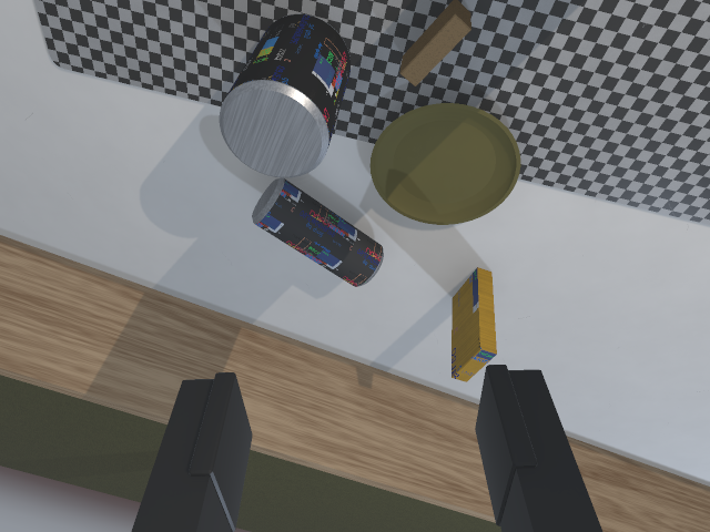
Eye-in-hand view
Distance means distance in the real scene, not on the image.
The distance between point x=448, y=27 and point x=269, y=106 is 14 cm.
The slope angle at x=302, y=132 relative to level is 0°.
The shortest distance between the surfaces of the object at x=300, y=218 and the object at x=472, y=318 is 11 cm.
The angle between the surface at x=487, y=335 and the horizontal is 90°.
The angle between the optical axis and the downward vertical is 48°.
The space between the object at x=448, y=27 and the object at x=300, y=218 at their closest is 16 cm.
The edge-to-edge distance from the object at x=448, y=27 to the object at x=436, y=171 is 3 cm.
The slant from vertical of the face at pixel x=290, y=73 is 0°.
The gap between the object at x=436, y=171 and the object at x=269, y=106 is 5 cm.
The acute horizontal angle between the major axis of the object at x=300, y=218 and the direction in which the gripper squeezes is 41°.
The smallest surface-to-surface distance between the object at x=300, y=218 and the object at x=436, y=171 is 4 cm.
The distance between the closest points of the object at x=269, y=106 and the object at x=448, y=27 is 4 cm.
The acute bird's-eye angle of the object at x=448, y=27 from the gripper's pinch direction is 50°.
